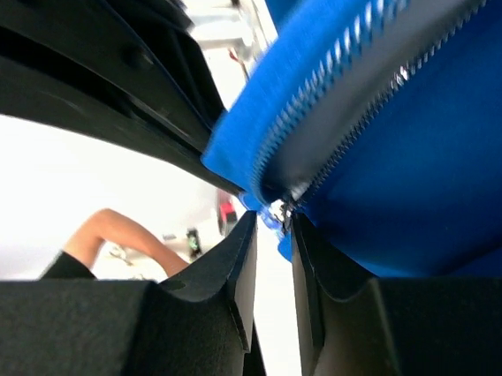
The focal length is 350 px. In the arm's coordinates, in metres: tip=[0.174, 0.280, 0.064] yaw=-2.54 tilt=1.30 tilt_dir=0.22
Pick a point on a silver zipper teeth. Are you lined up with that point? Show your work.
Silver zipper teeth: pixel (404, 73)
Going straight down, the gripper lands at: (289, 215)
Gap right in the picture ≈ 0.031 m
Gap up in the picture ≈ 0.067 m
Picture right, in the arm's axes = (cos(yaw), sin(yaw)) = (cos(-2.54), sin(-2.54)) = (-0.824, -0.566)
Picture up, in the arm's axes = (-sin(yaw), cos(yaw)) = (0.566, -0.824)
Move = gap right × picture right + gap up × picture up = 0.031 × (-0.824, -0.566) + 0.067 × (0.566, -0.824) = (0.012, -0.073) m
Goal = tip + move = (0.174, 0.280) + (0.012, -0.073) = (0.186, 0.207) m
Length of the move = √(0.012² + (-0.073)²) = 0.074 m
Lined up (within 0.02 m)? 0.074 ≥ 0.02, so no
